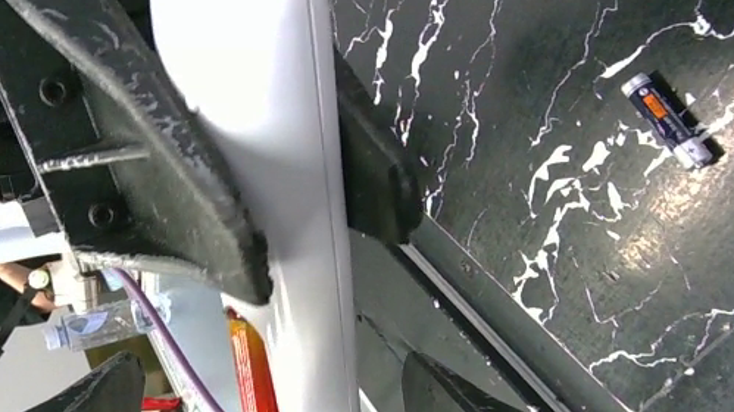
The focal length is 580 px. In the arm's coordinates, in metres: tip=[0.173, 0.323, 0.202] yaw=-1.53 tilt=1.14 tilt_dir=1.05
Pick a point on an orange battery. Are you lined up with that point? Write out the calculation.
Orange battery: at (255, 384)
Where the gripper would land, going straight down: (681, 257)
Gap right in the image: about 0.009 m (measured in the arm's xy plane; from this camera angle, the point appears left of the landing spot)
Gap up in the image: about 0.003 m
Image right, in the arm's axes = (cos(yaw), sin(yaw)) = (cos(-1.53), sin(-1.53)) = (0.041, -0.999)
Image up, in the arm's axes = (-sin(yaw), cos(yaw)) = (0.999, 0.041)
Move = gap right * image right + gap up * image up = 0.009 * (0.041, -0.999) + 0.003 * (0.999, 0.041) = (0.003, -0.009) m
Goal = tip + move = (0.173, 0.323) + (0.003, -0.009) = (0.176, 0.314) m
Distance to move = sqrt(0.003^2 + (-0.009)^2) = 0.009 m
Lined up (within 0.02 m)? 0.009 < 0.02, so yes
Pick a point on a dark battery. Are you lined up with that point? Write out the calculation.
Dark battery: at (640, 90)
Where the gripper would land, going straight down: (681, 257)
Gap right in the image: about -0.024 m
Gap up in the image: about 0.065 m
Image right, in the arm's axes = (cos(yaw), sin(yaw)) = (cos(-1.53), sin(-1.53)) = (0.041, -0.999)
Image up, in the arm's axes = (-sin(yaw), cos(yaw)) = (0.999, 0.041)
Move = gap right * image right + gap up * image up = -0.024 * (0.041, -0.999) + 0.065 * (0.999, 0.041) = (0.064, 0.027) m
Goal = tip + move = (0.173, 0.323) + (0.064, 0.027) = (0.237, 0.350) m
Distance to move = sqrt(0.064^2 + 0.027^2) = 0.069 m
Lined up (within 0.02 m)? 0.069 >= 0.02, so no
